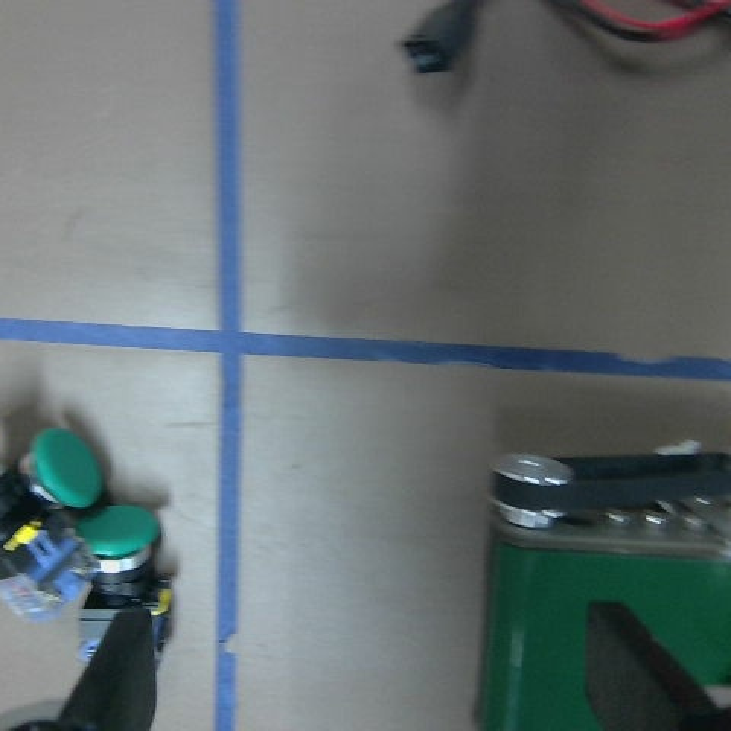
From the end effector fingertips to the green button at [66, 465] it is 0.194 metres.
